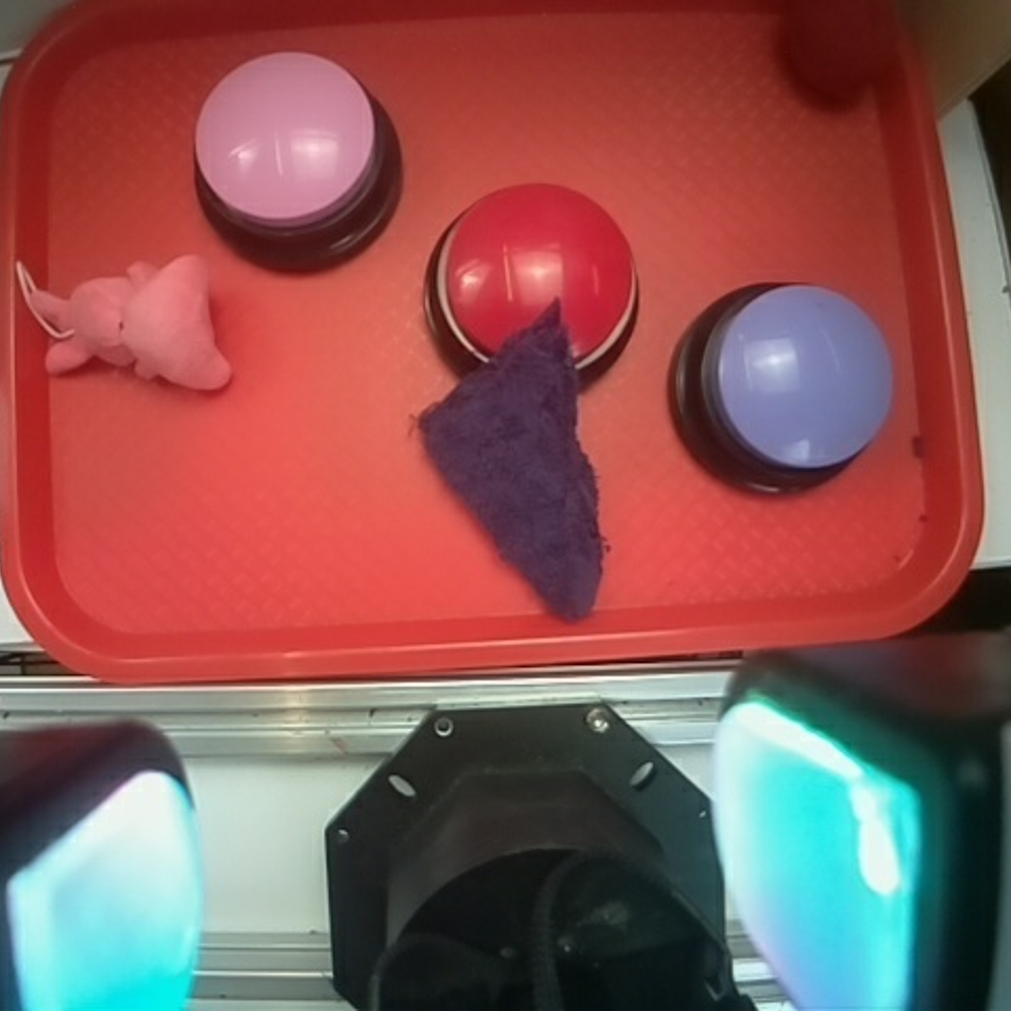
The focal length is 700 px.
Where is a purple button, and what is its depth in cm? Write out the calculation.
Location: (289, 121)
Endpoints: (196, 140), (373, 140)
Span in the image = 373 − 196 = 177 px
Real span ≈ 6.9 cm
Depth = focal length × real span ÷ span in the image = 700 × 6.9 ÷ 177 = 27.3 cm
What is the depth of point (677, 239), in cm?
30.0
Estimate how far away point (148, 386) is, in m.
0.29
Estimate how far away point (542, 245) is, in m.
0.26
